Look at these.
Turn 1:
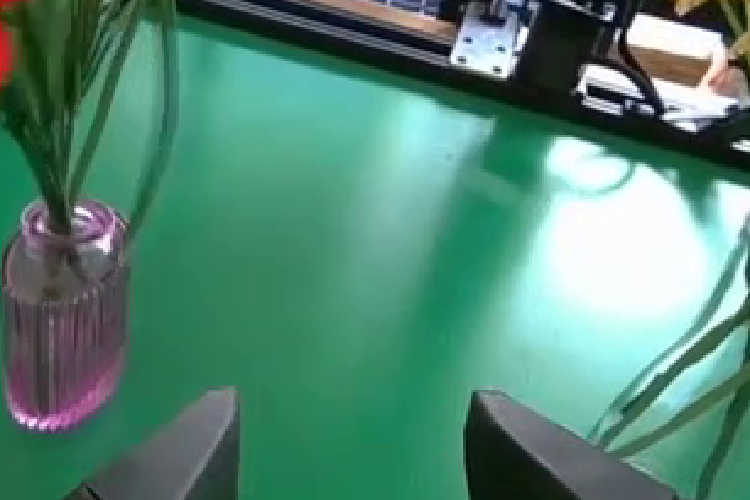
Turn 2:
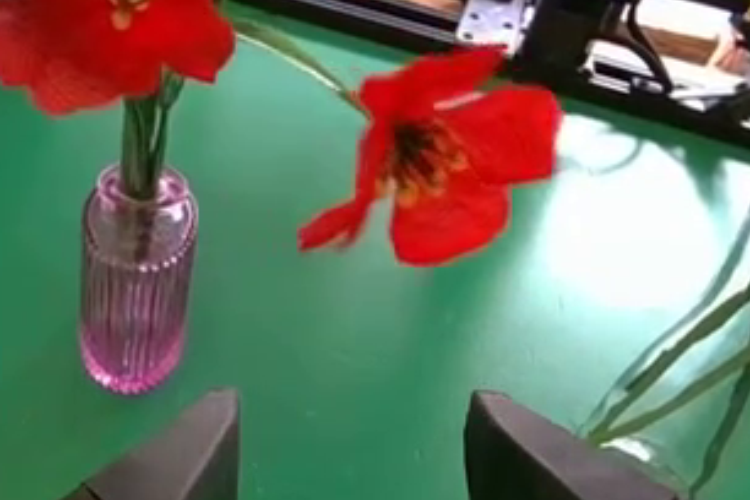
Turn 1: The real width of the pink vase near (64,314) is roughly 0.046 metres.
